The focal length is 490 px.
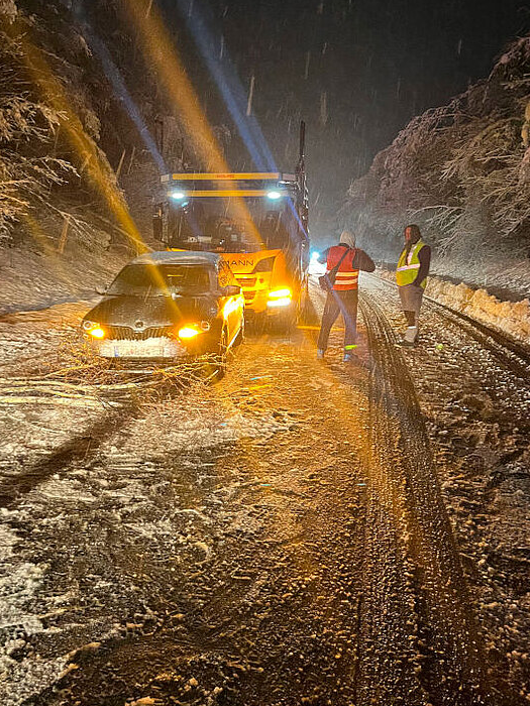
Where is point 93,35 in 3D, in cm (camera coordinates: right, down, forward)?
(-791, -1464, 2228)

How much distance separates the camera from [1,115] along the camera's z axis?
10.2 meters

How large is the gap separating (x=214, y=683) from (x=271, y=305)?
778 centimetres

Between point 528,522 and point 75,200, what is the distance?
21423mm

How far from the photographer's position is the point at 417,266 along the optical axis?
862 centimetres

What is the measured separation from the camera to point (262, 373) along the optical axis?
662 cm

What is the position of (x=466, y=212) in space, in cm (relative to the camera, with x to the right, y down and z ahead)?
(1081, -755, 2582)

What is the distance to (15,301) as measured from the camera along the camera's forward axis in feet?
40.4

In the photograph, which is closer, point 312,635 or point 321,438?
point 312,635

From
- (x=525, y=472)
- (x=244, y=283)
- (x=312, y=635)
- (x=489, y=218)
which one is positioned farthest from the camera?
(x=489, y=218)

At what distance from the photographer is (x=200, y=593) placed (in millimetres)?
2475

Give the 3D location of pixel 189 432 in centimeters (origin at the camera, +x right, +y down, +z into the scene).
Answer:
(-70, 73, 460)

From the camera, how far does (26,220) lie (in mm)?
17024

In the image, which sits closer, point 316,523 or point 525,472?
point 316,523

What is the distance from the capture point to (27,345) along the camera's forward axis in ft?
25.8

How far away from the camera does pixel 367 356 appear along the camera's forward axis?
7744 millimetres

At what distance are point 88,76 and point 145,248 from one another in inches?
295

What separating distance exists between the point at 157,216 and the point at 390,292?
12.3 m

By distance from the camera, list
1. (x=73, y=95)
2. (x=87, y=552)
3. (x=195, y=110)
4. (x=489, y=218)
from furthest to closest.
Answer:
1. (x=195, y=110)
2. (x=489, y=218)
3. (x=73, y=95)
4. (x=87, y=552)

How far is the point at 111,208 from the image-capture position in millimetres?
20793

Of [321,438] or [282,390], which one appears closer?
[321,438]

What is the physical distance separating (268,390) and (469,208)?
23785mm

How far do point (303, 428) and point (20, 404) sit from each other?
10.1 ft
